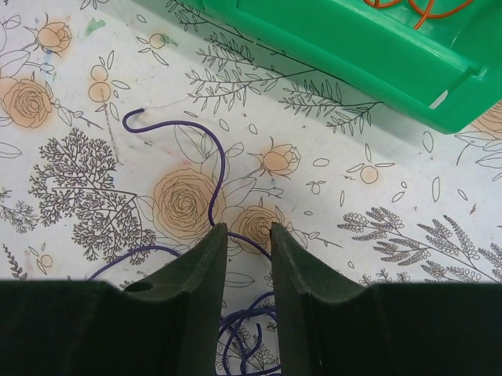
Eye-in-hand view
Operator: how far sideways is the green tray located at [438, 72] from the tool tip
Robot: I'd say 71mm right.
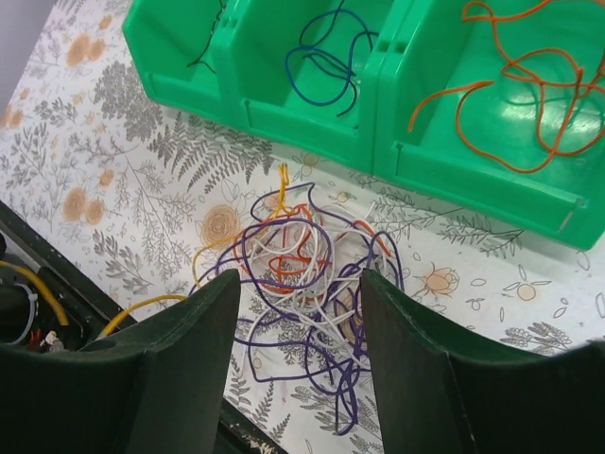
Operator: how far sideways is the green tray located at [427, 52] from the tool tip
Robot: I'd say 70mm right.
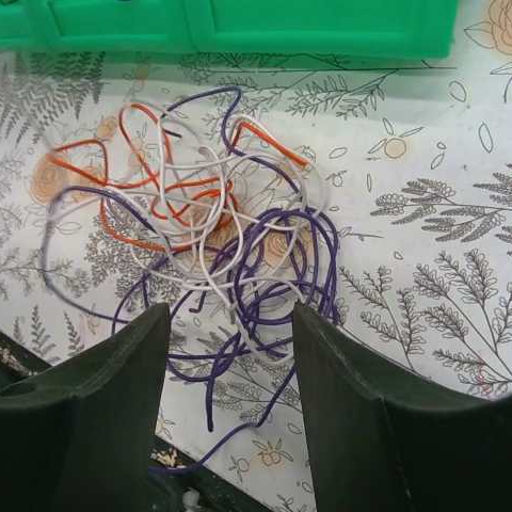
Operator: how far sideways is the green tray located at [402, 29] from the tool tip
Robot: I'd say 65mm right.
